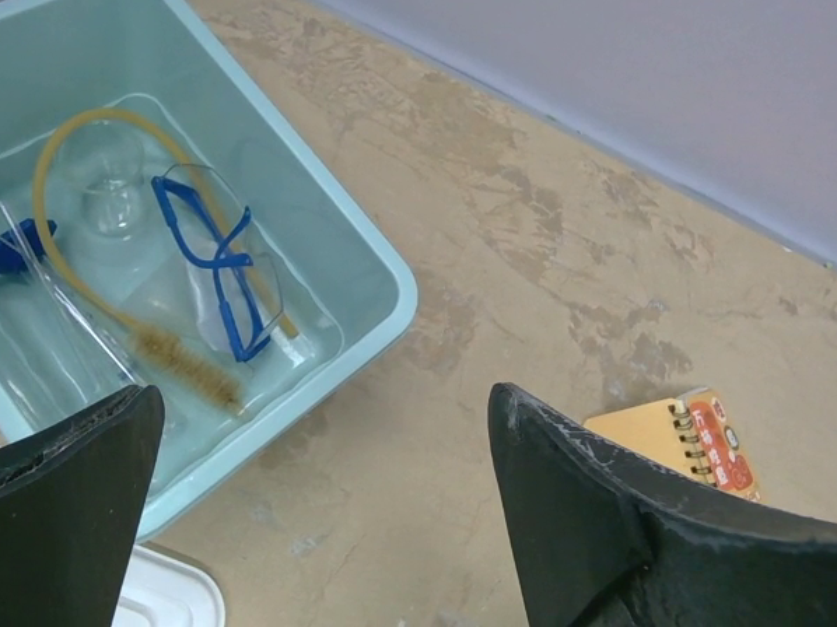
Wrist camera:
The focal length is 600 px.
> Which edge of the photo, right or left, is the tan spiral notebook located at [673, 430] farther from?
left
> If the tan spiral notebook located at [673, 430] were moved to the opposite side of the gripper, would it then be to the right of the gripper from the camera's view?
no
